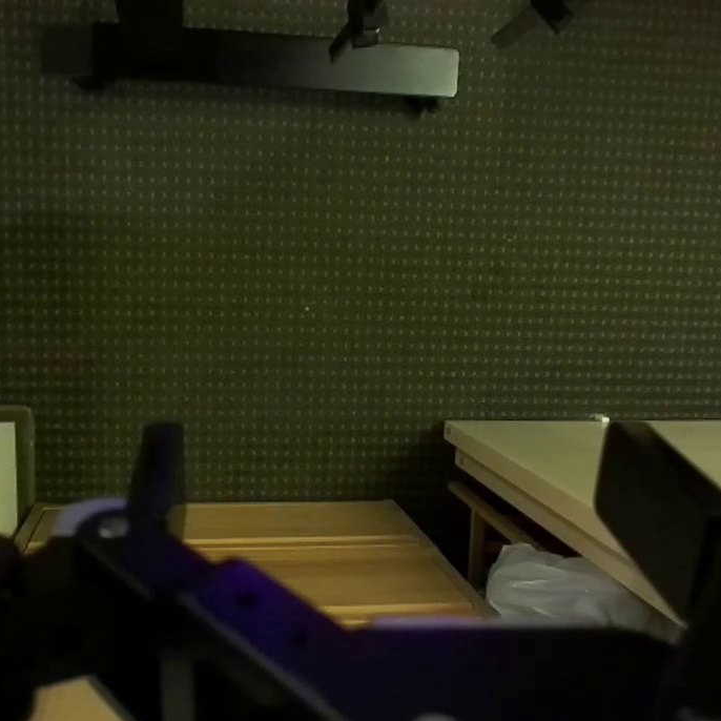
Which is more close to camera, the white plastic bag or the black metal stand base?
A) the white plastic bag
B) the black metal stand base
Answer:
A) the white plastic bag
